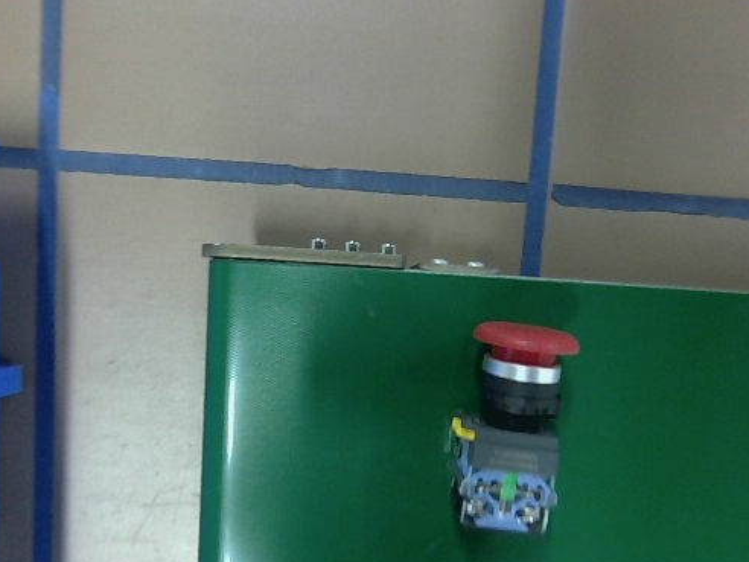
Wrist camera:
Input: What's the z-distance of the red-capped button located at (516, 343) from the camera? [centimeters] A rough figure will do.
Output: Approximately 28 cm.
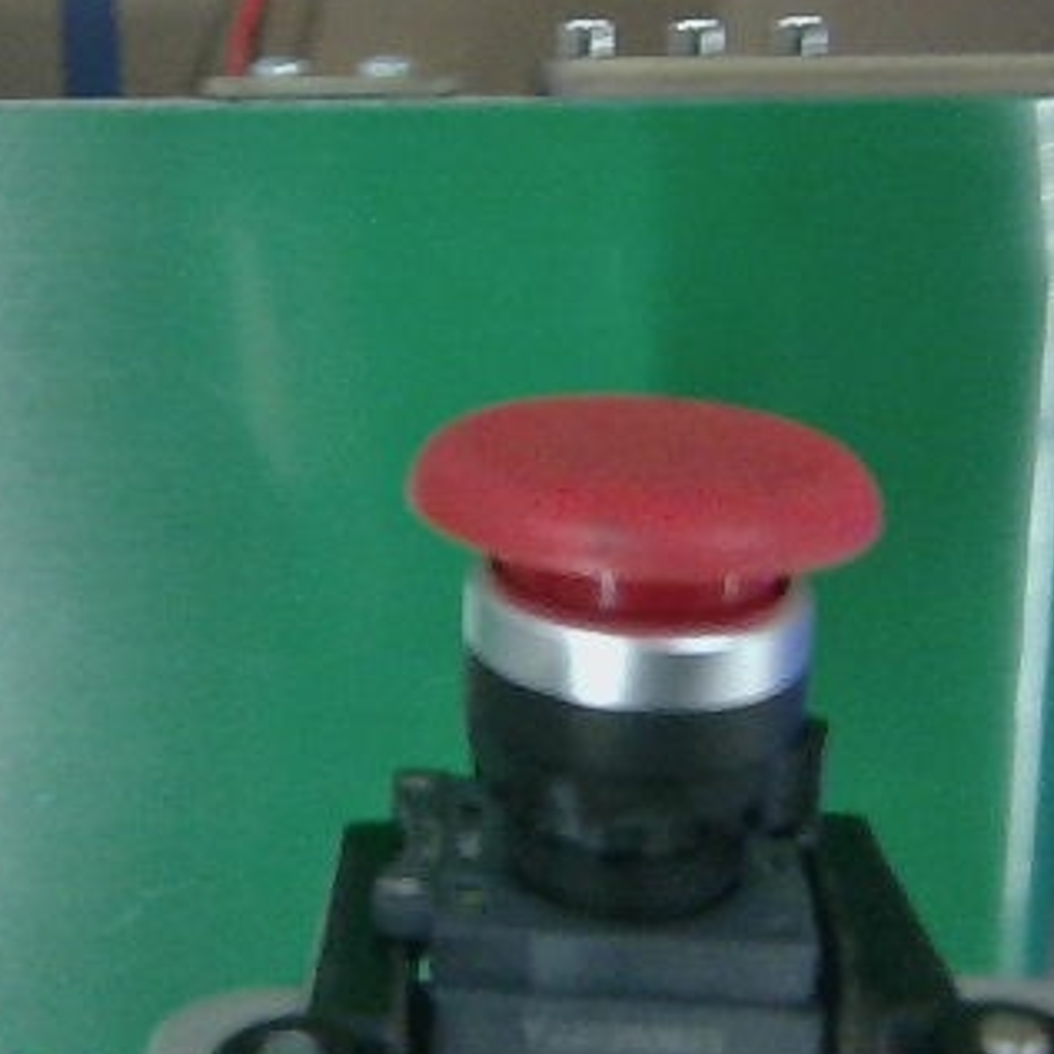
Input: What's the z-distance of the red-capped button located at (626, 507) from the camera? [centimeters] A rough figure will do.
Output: Approximately 13 cm.
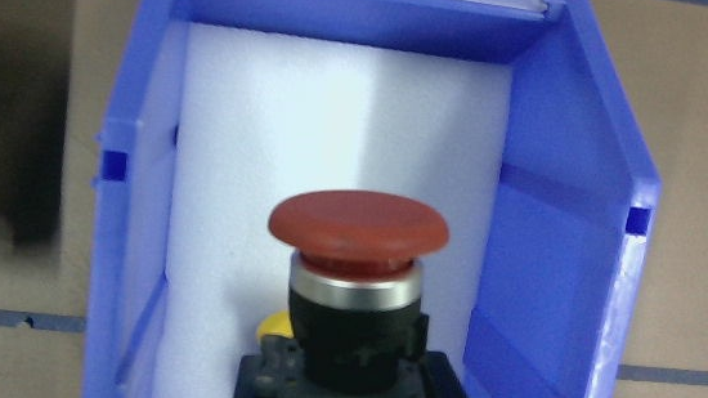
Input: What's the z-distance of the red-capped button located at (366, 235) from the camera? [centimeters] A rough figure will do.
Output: Approximately 13 cm.
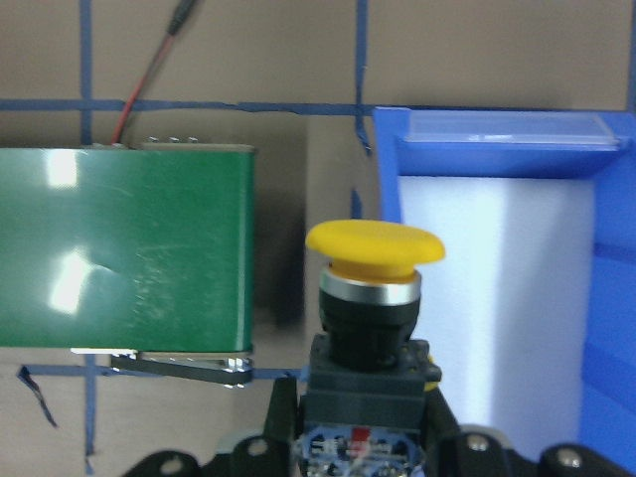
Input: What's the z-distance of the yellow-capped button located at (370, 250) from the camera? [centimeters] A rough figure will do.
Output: Approximately 14 cm.
